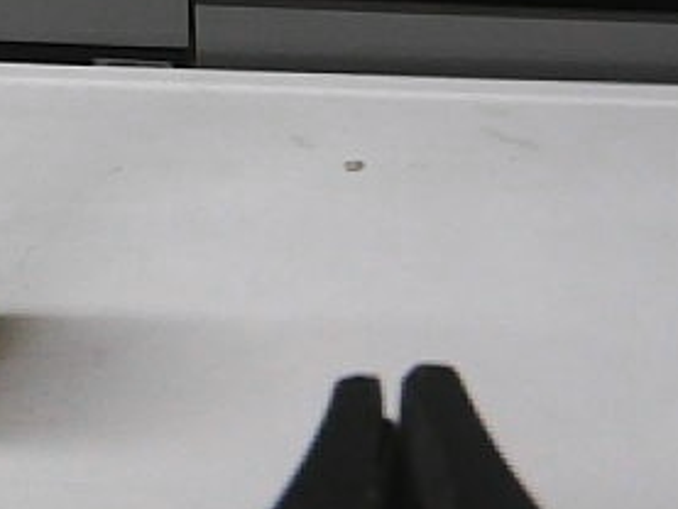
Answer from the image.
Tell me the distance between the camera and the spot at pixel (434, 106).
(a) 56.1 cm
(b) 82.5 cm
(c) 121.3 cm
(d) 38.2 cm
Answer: a
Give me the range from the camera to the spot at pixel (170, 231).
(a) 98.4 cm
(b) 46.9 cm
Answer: b
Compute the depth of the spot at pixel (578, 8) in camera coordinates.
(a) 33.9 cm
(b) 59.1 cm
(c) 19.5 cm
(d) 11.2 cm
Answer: b
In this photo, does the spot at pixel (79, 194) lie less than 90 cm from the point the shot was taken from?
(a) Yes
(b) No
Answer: a
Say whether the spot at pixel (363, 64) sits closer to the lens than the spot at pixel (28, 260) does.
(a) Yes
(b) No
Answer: b
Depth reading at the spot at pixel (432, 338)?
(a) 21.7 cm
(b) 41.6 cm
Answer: b
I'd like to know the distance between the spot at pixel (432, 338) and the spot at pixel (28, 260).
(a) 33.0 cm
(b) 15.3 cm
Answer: b
